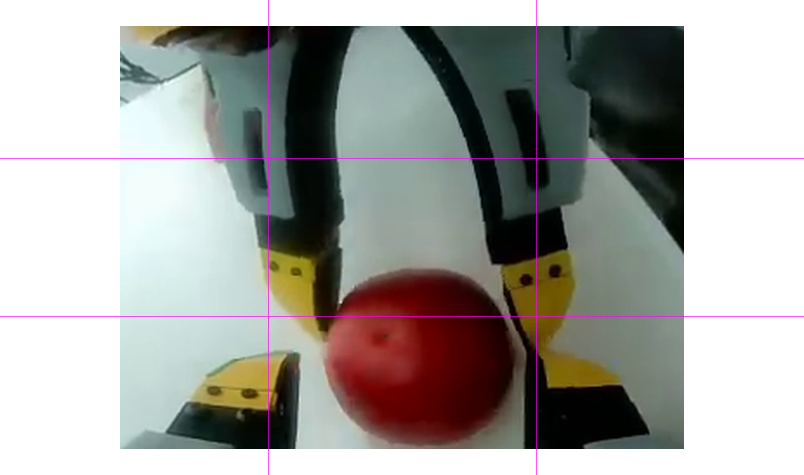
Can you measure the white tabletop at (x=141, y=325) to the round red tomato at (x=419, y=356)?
My estimate is 0.198 meters.
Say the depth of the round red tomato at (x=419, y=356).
Maybe 0.110 meters.
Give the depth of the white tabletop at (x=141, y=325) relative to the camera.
Roughly 0.194 meters.
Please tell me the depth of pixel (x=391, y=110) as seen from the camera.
About 0.261 meters.
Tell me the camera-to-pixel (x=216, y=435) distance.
Pixel (x=216, y=435) sits about 0.065 meters away.
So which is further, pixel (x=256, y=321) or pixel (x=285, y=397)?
That would be pixel (x=256, y=321).
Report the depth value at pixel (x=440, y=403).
I'd say 0.107 meters.
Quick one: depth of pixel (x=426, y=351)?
The depth is 0.110 meters.
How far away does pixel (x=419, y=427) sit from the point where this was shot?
Maybe 0.109 meters.
